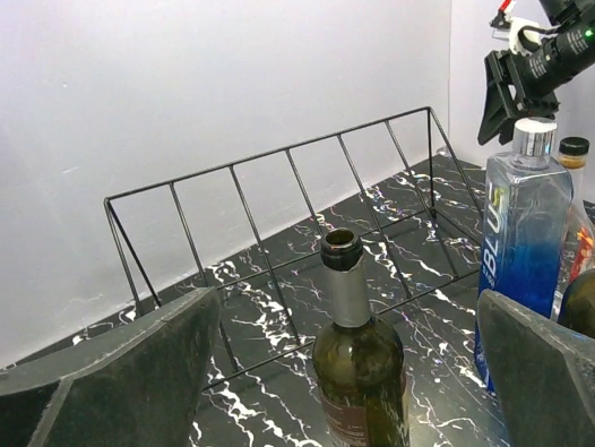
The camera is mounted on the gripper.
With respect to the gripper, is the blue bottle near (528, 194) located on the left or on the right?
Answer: Right
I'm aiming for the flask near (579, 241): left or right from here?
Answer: Right
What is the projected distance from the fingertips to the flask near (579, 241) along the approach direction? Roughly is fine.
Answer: 24cm
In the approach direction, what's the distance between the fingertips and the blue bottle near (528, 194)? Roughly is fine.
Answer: 19cm
